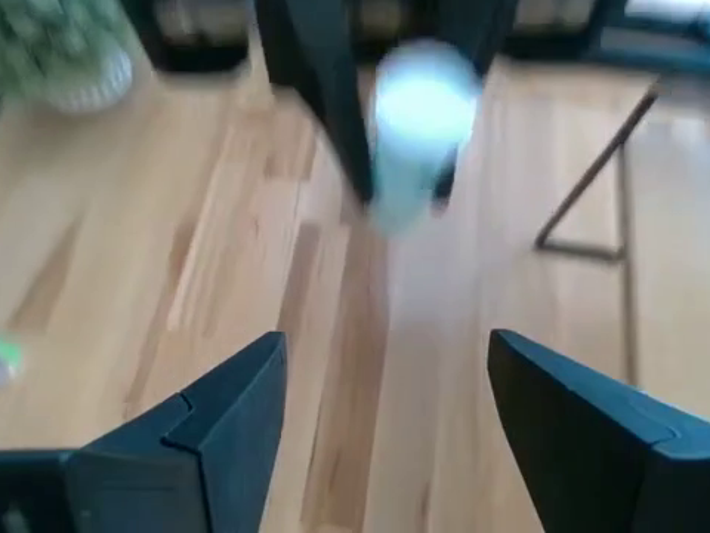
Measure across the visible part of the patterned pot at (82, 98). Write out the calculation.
Physical span ≈ 7.5 cm
Edge pixels: (58, 109), (130, 68)
Span in pixels = √((130 − 58)² + (109 − 68)²) = 83 px
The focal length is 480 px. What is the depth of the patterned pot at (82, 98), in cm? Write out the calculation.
Distance = focal length × physical span / span in pixels = 480 × 7.5 / 83 = 43.4 cm
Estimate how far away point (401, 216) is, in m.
0.168
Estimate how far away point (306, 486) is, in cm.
33.8
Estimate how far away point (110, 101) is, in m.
0.450
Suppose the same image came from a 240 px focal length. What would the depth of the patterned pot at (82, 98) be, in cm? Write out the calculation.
Distance = focal length × physical span / span in pixels = 240 × 7.5 / 83 = 21.7 cm
